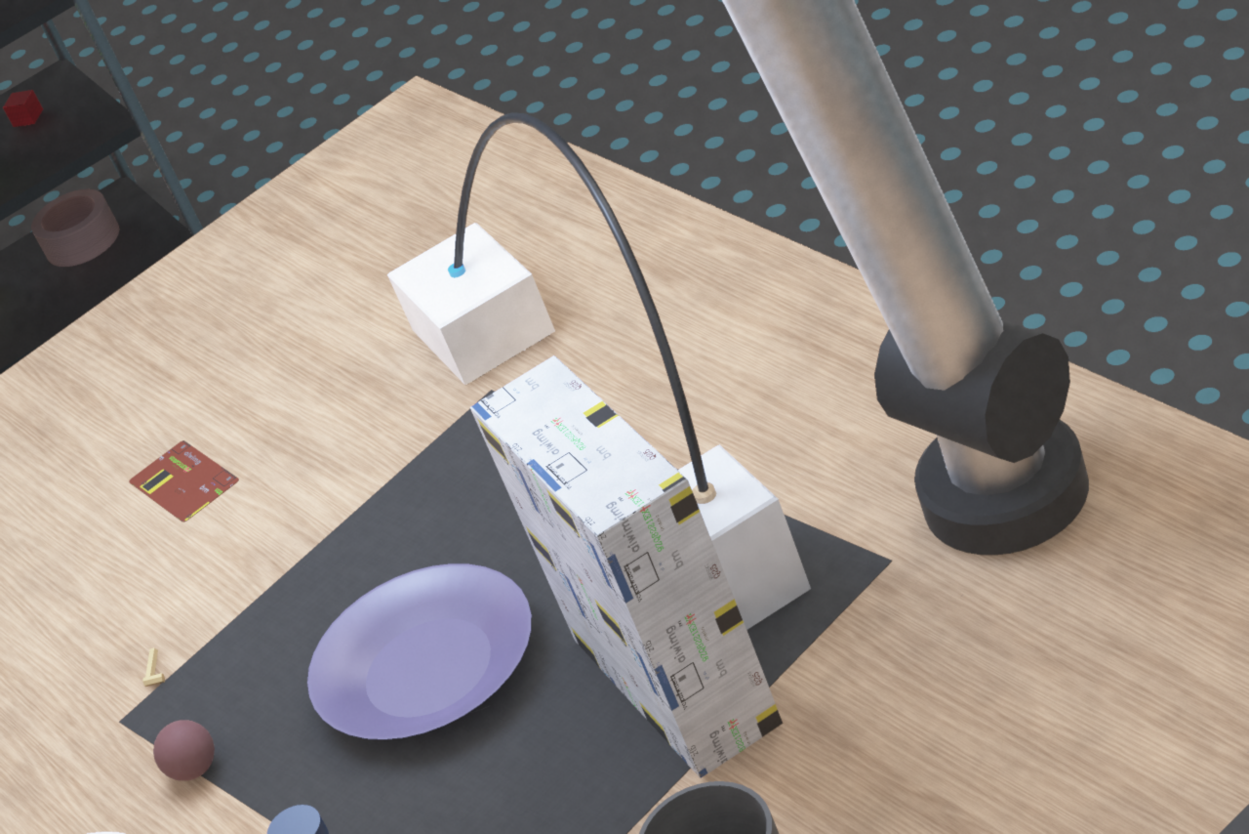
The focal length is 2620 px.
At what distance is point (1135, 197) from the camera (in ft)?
9.543

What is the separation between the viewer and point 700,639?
154.2 centimetres

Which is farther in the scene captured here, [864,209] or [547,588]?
[547,588]

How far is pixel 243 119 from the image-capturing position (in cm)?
364.3

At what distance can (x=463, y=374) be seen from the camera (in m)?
1.961

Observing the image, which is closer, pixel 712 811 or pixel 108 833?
pixel 712 811

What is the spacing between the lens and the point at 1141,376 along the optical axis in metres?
2.685

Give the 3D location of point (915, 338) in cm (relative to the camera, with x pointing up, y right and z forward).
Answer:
(4.7, 17.4, 156.9)

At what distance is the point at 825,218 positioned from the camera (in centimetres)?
305.5

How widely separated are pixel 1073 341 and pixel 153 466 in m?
1.125

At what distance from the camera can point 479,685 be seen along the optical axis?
1708 millimetres

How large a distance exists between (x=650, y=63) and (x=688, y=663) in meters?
1.977

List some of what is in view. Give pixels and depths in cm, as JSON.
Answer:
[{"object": "ball", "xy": [183, 750], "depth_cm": 170.8}, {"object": "card", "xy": [183, 480], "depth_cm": 198.6}]

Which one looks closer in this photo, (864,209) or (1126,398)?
(864,209)

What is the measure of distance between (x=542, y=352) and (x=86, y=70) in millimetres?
2111

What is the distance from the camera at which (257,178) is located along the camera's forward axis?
11.526 feet

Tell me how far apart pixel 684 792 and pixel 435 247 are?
67.2 cm

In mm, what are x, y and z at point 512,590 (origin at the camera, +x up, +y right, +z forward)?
(-115, -74, 1746)
